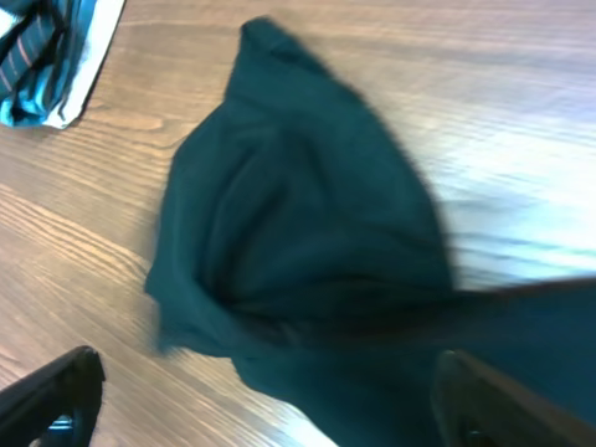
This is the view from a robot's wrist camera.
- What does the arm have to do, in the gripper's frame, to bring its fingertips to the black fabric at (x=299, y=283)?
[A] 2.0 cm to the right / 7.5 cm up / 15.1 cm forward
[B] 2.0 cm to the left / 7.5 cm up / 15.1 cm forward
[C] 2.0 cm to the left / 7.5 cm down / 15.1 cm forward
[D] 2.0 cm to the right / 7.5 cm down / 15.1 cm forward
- [D] 2.0 cm to the right / 7.5 cm down / 15.1 cm forward
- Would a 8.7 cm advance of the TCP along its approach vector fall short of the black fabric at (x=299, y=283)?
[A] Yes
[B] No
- [A] Yes
